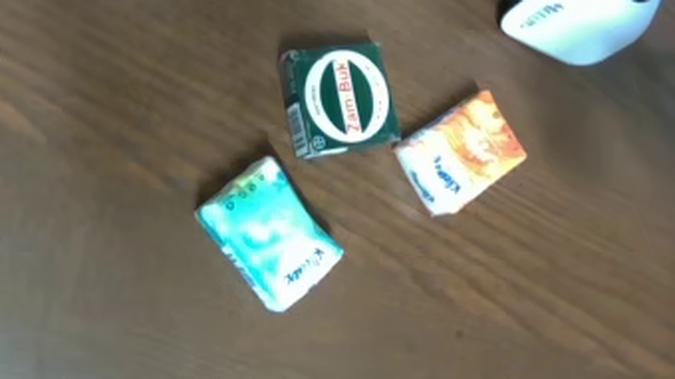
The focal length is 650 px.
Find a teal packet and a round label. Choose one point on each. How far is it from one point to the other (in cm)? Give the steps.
Teal packet: at (280, 249), depth ≈ 36.3 cm
Round label: at (346, 88), depth ≈ 39.2 cm
Difference in the image plane ≈ 10.5 cm
Depth difference = 39.2 - 36.3 = 2.9 cm
Distance = √(difference in the image plane² + depth difference²) = √(10.5² + 2.9²) = 10.9 cm
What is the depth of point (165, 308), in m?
0.371
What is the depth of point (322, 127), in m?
0.386
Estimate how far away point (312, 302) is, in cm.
40.2
